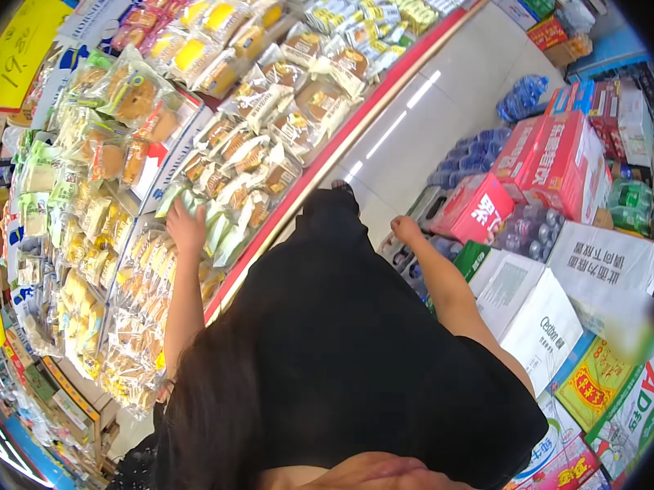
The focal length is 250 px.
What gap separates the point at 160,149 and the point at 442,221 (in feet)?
2.92

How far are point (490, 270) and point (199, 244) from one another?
2.133ft

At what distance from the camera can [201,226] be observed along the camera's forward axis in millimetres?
477

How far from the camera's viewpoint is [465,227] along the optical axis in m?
0.74

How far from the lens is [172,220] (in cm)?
47.7

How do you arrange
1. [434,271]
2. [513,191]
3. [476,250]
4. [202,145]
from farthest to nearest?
[513,191] > [476,250] > [202,145] > [434,271]

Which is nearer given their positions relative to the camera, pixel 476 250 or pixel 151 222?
pixel 151 222

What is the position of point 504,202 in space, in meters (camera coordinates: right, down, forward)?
(0.632, -0.153, 0.717)

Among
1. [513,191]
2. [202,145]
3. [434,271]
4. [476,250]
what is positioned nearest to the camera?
[434,271]

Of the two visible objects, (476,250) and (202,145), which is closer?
(202,145)

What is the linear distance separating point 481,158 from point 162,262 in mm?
1228

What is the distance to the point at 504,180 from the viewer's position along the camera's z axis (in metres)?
0.71

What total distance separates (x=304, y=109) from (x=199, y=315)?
48.9cm

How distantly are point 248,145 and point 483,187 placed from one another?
2.416 feet

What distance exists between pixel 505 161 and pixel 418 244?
63.9 centimetres

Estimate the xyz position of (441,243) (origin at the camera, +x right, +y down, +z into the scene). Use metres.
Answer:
(0.394, -0.006, 0.804)

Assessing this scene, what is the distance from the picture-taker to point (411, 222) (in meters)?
0.60

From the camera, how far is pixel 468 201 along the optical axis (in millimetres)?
739

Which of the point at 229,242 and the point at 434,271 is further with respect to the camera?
the point at 229,242

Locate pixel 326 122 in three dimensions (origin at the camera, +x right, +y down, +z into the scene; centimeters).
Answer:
(0.0, -26.4, 49.7)

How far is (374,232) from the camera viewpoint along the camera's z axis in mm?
1359

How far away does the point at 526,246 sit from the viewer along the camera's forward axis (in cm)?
58.2

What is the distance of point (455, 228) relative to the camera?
0.74m
